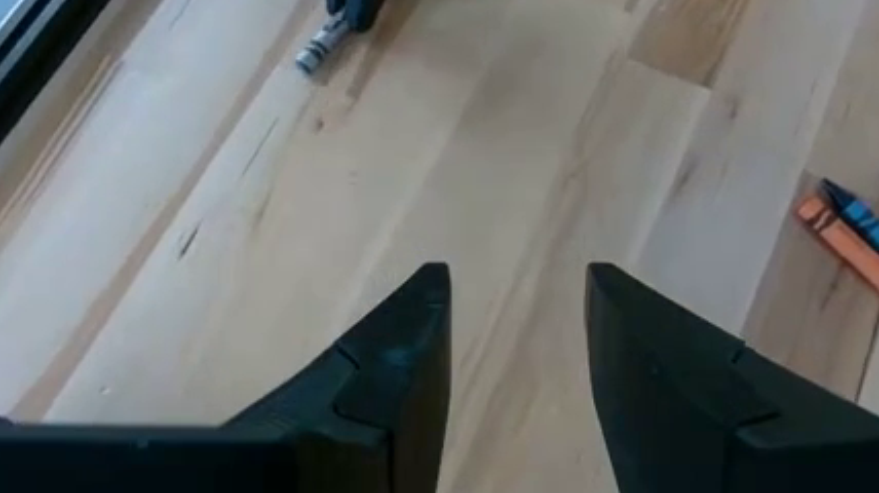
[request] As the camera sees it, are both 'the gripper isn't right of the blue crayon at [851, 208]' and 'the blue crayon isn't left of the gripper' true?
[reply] yes
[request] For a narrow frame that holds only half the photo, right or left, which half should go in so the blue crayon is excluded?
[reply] left
